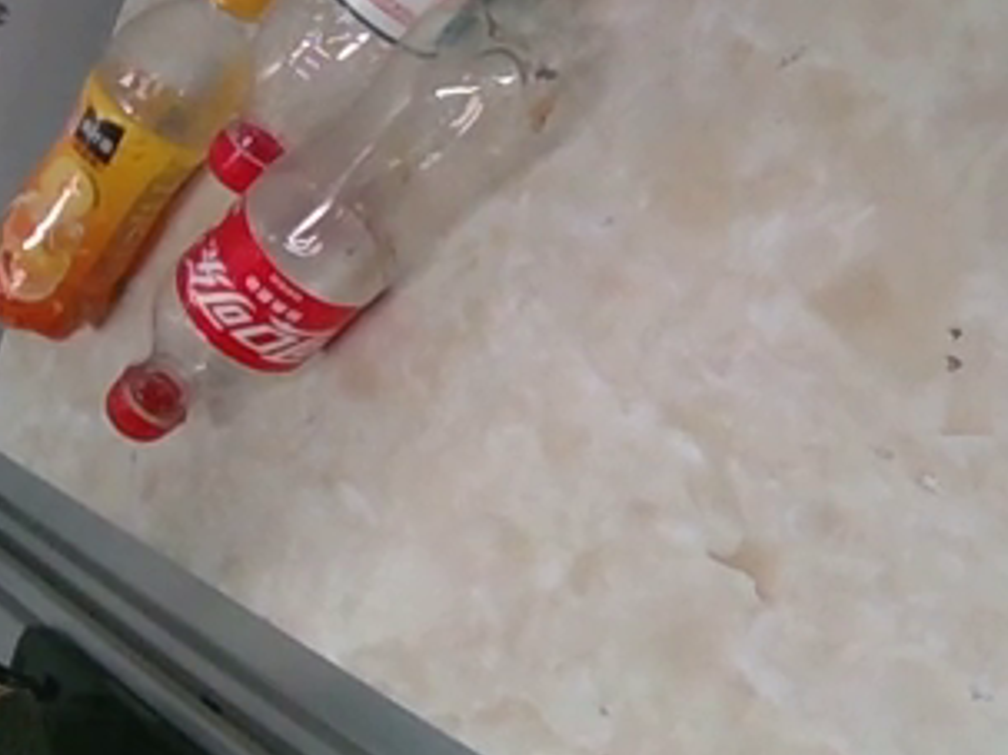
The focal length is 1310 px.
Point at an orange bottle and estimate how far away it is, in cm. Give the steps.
Position in the image: (111, 167)
Edges: (76, 111), (188, 183)
Apparent span = √((188 − 76)² + (183 − 111)²) = 133 px
Physical span ≈ 5.7 cm
Depth = focal length × physical span ÷ apparent span = 1310 × 5.7 ÷ 133 = 56.1 cm
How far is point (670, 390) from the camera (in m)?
0.40
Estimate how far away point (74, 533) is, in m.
0.62
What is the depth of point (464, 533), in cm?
44.3
